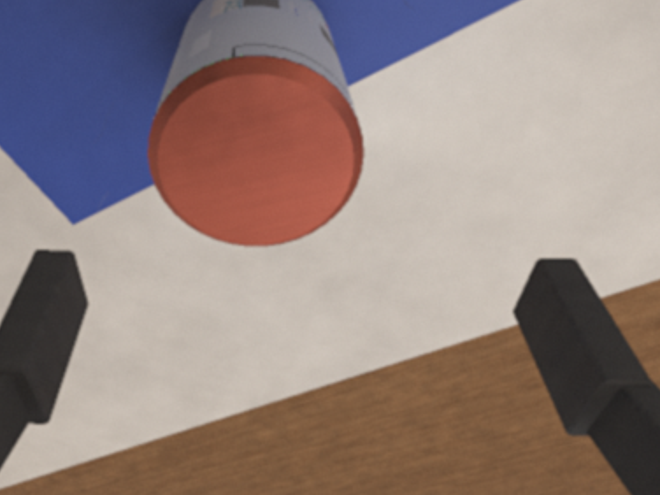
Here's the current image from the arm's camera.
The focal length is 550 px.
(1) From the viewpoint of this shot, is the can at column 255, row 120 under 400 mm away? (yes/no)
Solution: Yes.
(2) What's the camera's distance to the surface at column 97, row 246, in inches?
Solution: Roughly 13.0 in.
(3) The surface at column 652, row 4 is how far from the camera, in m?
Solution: Roughly 0.278 m.
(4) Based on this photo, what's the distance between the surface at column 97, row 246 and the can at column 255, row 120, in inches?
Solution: Roughly 8.1 in.
